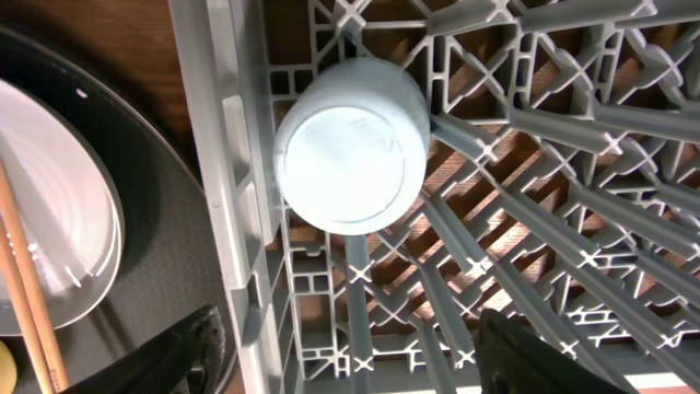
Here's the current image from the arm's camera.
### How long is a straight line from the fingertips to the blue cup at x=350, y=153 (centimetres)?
6.0

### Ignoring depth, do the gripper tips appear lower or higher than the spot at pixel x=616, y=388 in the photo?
higher

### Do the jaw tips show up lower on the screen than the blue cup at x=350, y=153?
yes

